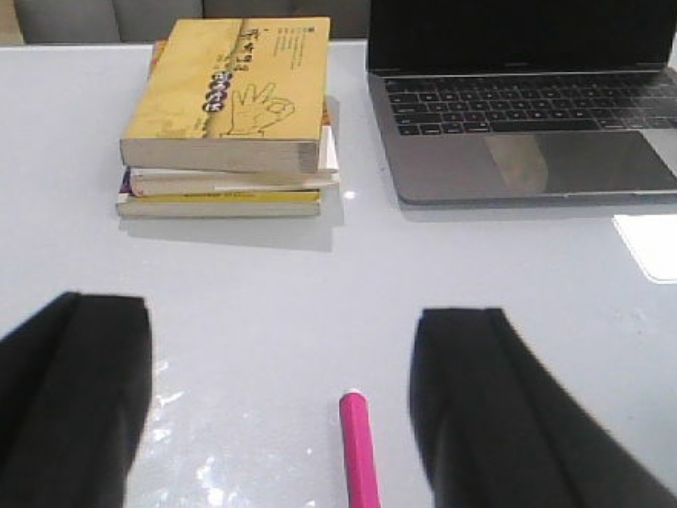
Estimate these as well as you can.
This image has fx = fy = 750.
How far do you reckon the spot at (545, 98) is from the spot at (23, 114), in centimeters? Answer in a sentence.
Between the spot at (545, 98) and the spot at (23, 114), the distance is 48.2 cm.
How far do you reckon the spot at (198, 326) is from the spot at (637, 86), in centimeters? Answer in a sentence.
Between the spot at (198, 326) and the spot at (637, 86), the distance is 48.8 cm.
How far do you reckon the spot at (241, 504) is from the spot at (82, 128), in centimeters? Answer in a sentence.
Between the spot at (241, 504) and the spot at (82, 128), the distance is 39.4 cm.
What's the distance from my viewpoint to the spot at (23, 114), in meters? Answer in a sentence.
From where the picture was taken, the spot at (23, 114) is about 0.668 m away.
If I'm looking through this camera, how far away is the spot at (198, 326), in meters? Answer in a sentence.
The spot at (198, 326) sits 0.484 m from the camera.
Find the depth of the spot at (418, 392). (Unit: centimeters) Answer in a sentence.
The camera sees the spot at (418, 392) at a depth of 10.9 cm.
